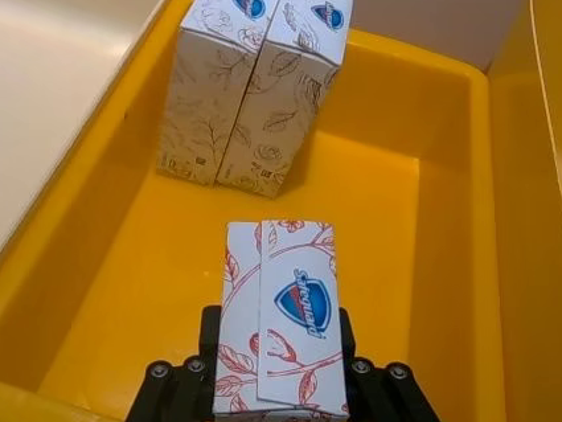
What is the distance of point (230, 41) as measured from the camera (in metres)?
0.22

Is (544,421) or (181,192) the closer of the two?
(544,421)

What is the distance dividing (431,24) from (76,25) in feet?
0.78

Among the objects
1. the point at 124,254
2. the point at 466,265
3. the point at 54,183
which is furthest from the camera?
the point at 124,254

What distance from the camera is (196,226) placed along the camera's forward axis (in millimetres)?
278

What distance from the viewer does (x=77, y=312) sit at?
0.23 m

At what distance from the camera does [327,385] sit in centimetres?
14.0

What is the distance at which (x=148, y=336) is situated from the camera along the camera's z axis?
237 mm

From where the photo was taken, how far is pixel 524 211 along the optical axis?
20.1cm

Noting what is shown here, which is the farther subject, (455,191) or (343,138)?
(343,138)

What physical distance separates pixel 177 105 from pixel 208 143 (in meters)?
0.03

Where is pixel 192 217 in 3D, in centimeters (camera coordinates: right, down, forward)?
(-4.8, 0.4, 28.1)

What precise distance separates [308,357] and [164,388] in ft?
0.13

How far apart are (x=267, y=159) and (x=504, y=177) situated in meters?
0.11

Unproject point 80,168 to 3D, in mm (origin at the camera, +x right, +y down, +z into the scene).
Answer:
(-80, -17, 203)

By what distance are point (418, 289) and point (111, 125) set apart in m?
0.17

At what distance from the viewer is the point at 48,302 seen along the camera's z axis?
19.5cm

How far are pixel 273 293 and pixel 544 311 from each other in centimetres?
8.8

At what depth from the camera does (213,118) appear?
253mm

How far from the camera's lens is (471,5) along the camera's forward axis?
311 mm

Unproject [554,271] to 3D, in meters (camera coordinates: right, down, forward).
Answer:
(0.086, 0.019, 0.169)

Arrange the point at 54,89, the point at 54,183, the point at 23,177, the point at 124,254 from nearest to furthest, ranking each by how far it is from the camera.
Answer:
the point at 54,183 < the point at 124,254 < the point at 23,177 < the point at 54,89

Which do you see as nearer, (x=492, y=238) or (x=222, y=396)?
(x=222, y=396)
